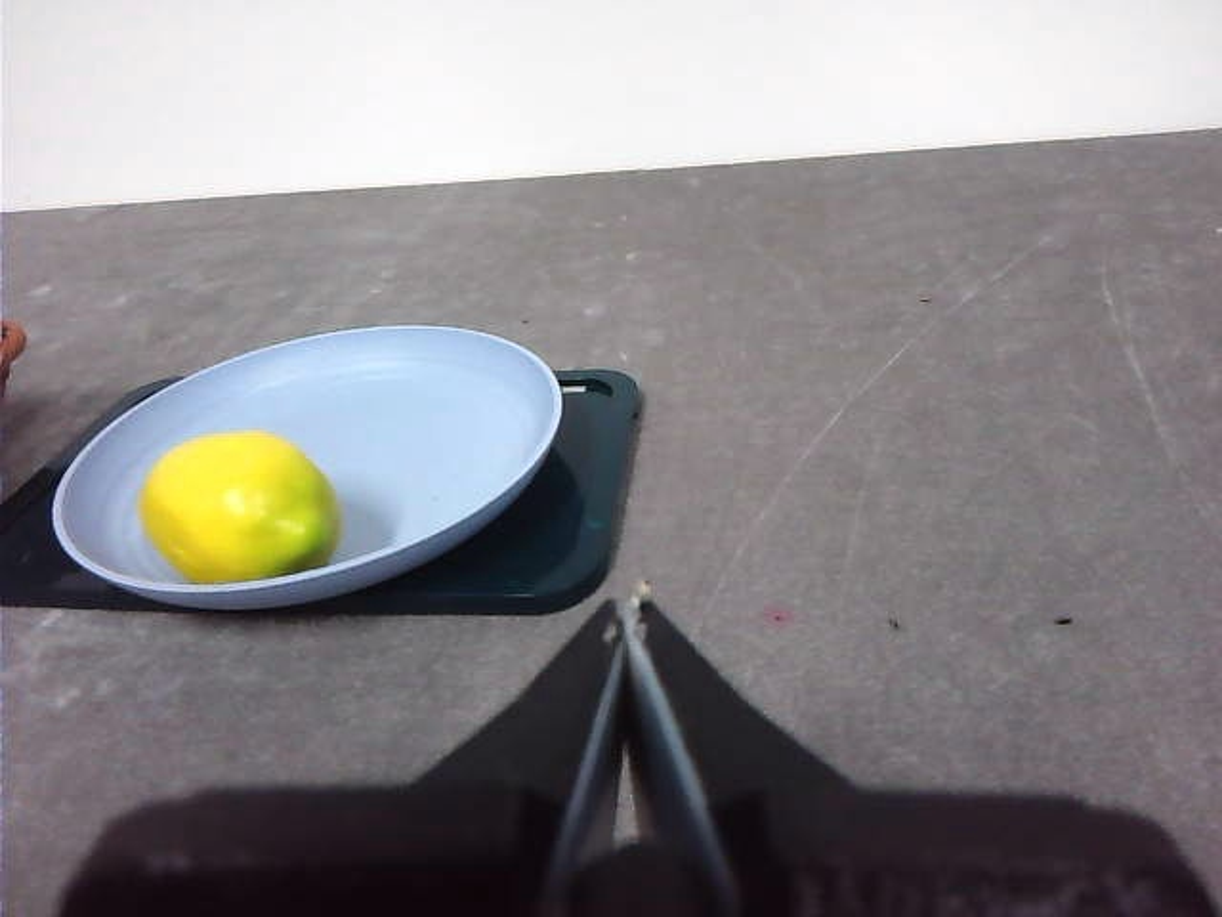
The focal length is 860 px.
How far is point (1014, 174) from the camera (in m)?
0.623
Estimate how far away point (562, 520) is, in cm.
33.1
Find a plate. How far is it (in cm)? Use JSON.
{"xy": [438, 423], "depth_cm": 38.9}
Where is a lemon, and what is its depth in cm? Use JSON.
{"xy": [235, 505], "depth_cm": 27.4}
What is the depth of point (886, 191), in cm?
62.1
